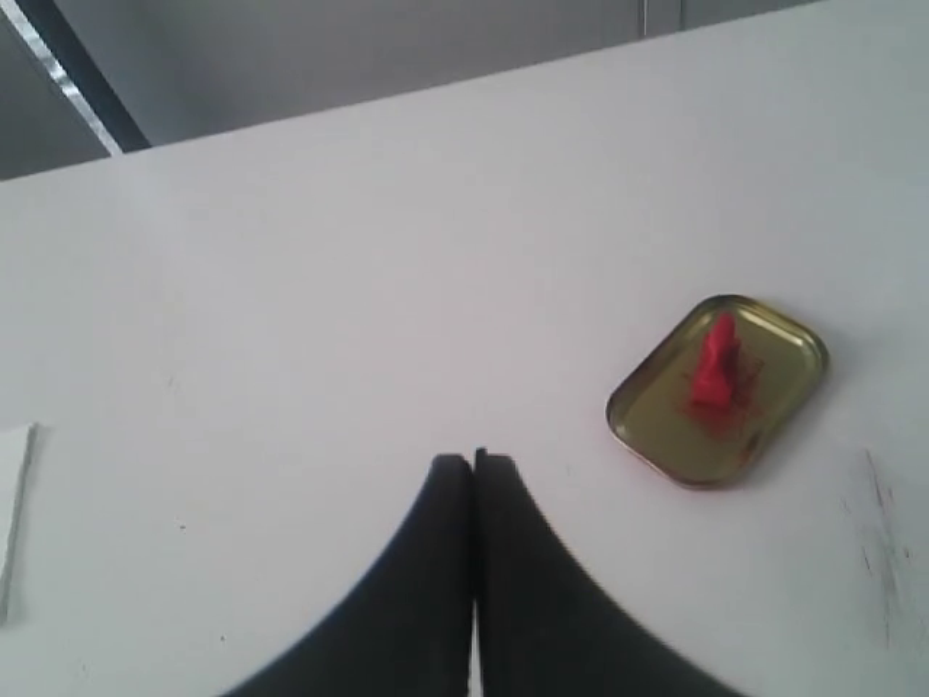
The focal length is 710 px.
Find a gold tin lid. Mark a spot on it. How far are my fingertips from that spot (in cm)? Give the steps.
Where the fingertips would meet: at (472, 507), depth ≈ 12.0 cm
Gold tin lid: at (701, 446), depth ≈ 40.9 cm
Forward = object depth − fingertip depth = 40.9 − 12.0 = 28.9 cm
Right of the fingertips ≈ 13.4 cm
Down from the fingertips ≈ 4.2 cm
Total distance = √(forward² + right² + down²) = √(28.9² + 13.4² + 4.2²) = 32.1 cm
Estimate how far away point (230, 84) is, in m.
0.989
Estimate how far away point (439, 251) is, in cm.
54.8
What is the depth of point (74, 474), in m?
0.473
